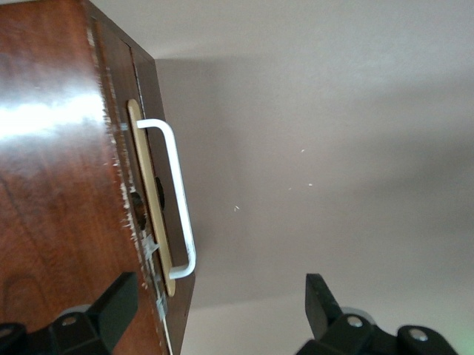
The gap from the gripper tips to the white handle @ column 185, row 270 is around 15.5 centimetres.
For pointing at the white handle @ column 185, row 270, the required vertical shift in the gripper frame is down.
